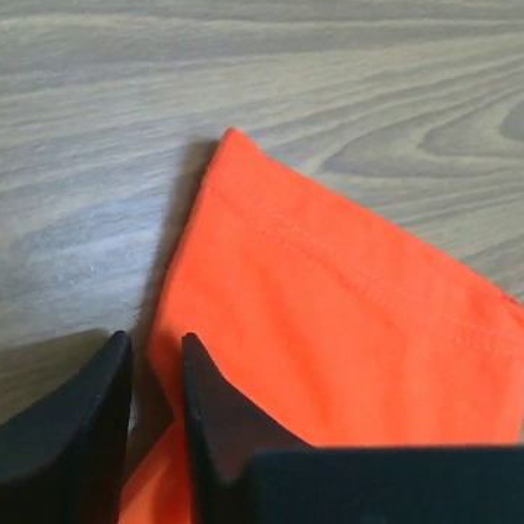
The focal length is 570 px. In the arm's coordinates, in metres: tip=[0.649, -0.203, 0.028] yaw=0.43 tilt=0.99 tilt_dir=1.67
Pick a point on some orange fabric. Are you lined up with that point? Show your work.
Orange fabric: pixel (346, 325)
Spot straight below the gripper: (147, 335)
Error right in the image: about 0.070 m
Error up in the image: about 0.000 m
Image right, in the arm's axes = (cos(yaw), sin(yaw)) = (cos(0.43), sin(0.43)) = (0.909, 0.417)
Image up, in the arm's axes = (-sin(yaw), cos(yaw)) = (-0.417, 0.909)
Move = error right * image right + error up * image up = 0.070 * (0.909, 0.417) + 0.000 * (-0.417, 0.909) = (0.064, 0.029) m
Goal = tip + move = (0.649, -0.203) + (0.064, 0.029) = (0.713, -0.174) m
Distance to move = sqrt(0.064^2 + 0.029^2) = 0.070 m
Lined up (within 0.02 m)? 0.070 >= 0.02, so no
